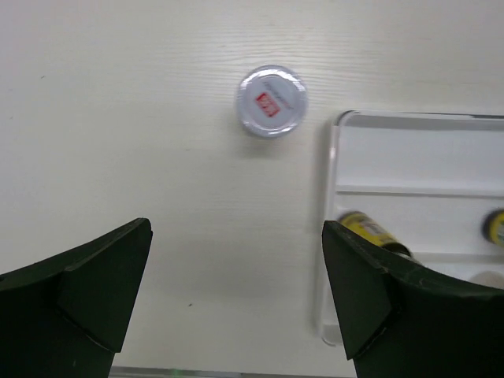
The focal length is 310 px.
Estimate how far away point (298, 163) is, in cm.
36.6
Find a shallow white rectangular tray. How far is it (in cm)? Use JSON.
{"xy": [424, 173], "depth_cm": 35.9}
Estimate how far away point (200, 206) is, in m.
0.38
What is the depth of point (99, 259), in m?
0.10
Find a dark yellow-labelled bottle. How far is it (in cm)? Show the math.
Location: (492, 230)
Edges: (492, 211), (492, 242)
Size in the image = 242 - 211 = 31 px
Real size ≈ 3.8 cm
Distance from the camera = focal length · real size / size in the image = 310 · 3.8 / 31 = 38.0 cm
